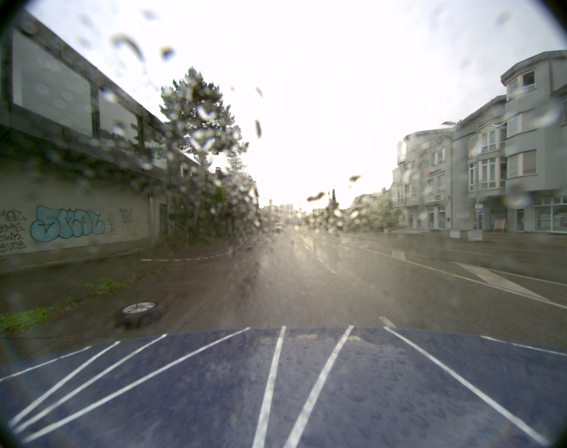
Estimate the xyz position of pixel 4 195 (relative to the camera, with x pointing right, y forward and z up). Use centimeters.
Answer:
(-839, 597, 91)

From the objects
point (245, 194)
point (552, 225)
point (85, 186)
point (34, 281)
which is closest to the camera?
point (34, 281)

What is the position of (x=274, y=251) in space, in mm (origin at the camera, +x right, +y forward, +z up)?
(-667, 12625, -1620)

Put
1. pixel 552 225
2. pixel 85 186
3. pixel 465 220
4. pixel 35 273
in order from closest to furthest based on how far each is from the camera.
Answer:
pixel 35 273 → pixel 85 186 → pixel 552 225 → pixel 465 220

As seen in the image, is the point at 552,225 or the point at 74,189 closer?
the point at 74,189

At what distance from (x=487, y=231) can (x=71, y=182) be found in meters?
29.1

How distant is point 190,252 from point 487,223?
82.3 feet

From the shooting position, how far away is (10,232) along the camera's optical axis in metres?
6.07

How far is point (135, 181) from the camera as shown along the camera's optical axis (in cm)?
979

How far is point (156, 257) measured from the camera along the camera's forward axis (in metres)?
9.68

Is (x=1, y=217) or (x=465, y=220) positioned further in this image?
(x=465, y=220)

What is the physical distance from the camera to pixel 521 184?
14.0m

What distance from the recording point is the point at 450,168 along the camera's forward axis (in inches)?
766

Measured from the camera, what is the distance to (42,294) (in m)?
4.56

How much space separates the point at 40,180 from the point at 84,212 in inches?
69.5

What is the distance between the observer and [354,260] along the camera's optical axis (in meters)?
8.93

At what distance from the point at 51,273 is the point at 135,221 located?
5339mm

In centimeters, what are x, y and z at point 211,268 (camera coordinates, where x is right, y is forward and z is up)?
(-286, 781, -166)

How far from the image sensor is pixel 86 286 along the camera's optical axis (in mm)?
5204

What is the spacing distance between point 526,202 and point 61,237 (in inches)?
1111

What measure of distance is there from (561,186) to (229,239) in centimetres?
2582

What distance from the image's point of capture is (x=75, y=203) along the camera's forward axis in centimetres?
799

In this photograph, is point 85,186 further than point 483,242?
No
